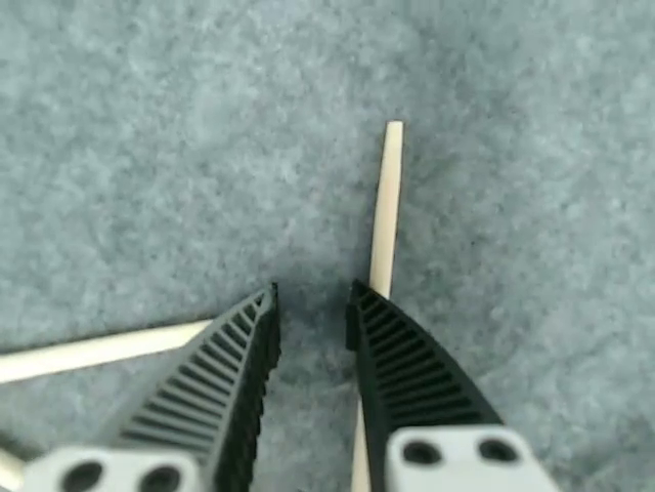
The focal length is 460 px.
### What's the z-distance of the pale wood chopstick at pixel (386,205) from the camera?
The depth is 12.7 centimetres.

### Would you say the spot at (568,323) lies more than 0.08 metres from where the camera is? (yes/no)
yes

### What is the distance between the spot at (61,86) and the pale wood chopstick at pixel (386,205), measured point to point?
Estimated: 8.6 centimetres.

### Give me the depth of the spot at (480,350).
It's about 14.4 centimetres away.

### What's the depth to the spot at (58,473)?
Roughly 7.0 centimetres.

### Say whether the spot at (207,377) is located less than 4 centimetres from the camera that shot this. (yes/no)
no

